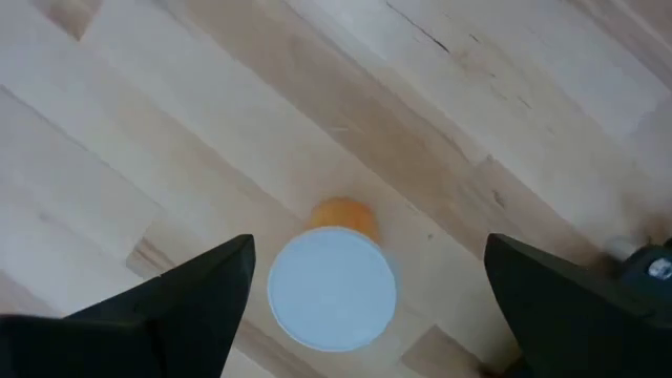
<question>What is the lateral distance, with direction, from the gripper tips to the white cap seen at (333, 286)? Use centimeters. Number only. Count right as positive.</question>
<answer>-1.3</answer>
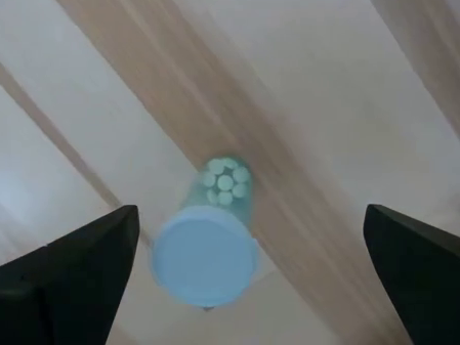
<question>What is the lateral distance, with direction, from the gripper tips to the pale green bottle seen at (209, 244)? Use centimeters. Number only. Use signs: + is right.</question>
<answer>-1.3</answer>
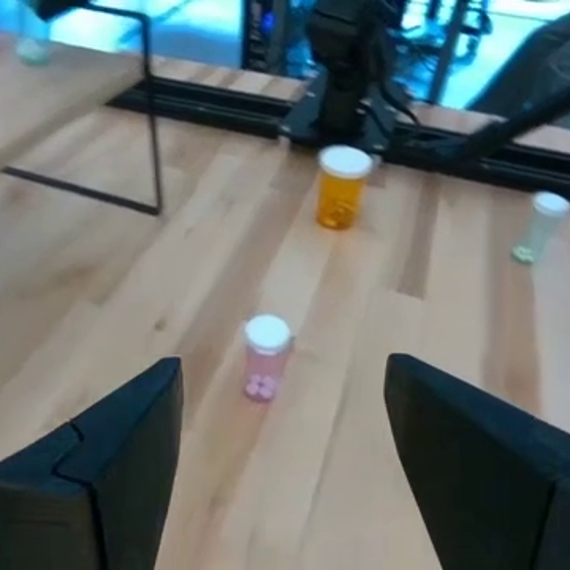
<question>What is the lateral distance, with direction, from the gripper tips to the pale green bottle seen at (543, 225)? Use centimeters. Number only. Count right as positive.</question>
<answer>+25.6</answer>
